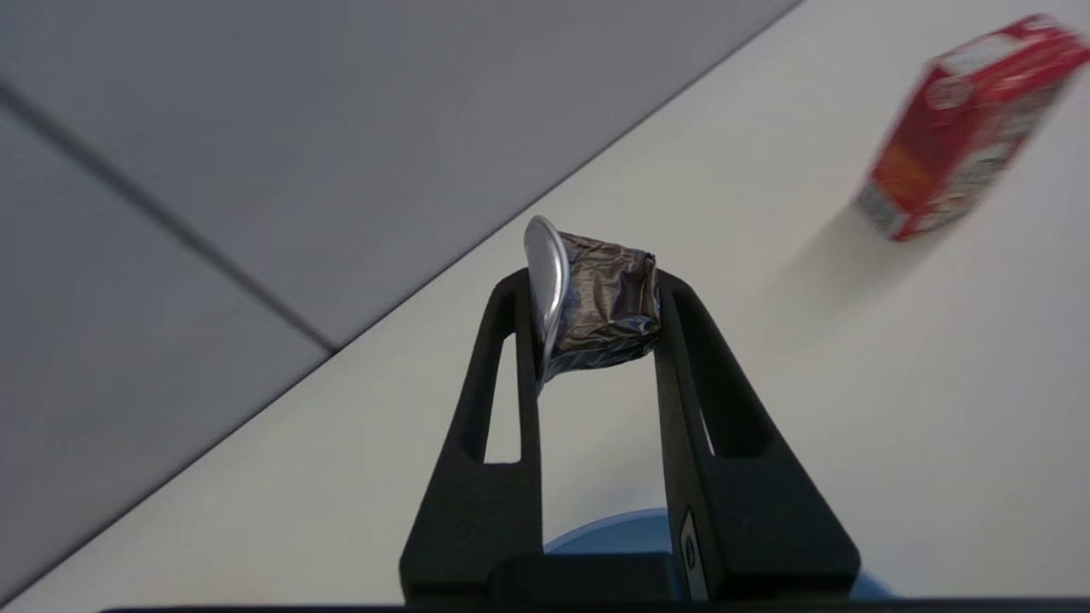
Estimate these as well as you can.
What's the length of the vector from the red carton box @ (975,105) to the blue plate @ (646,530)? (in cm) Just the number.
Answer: 20.4
